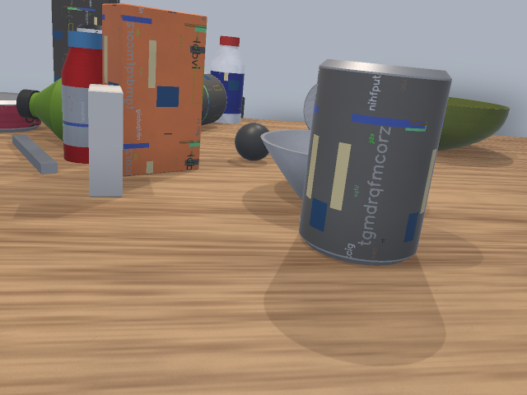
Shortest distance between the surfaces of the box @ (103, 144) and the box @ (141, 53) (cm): 1 centimetre
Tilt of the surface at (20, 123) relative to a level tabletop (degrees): 90°
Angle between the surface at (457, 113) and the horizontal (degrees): 85°
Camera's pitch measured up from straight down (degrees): 73°
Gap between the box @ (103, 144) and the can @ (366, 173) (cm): 13 centimetres
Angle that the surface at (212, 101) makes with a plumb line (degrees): 5°
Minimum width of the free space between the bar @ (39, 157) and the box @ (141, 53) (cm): 4 centimetres
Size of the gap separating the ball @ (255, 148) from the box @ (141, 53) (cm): 6 centimetres
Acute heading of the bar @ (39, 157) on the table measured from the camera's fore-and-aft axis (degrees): 38°
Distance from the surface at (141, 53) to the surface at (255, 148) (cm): 15 centimetres
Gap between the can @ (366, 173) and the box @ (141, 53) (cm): 16 centimetres
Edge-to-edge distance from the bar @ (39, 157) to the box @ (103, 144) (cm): 3 centimetres
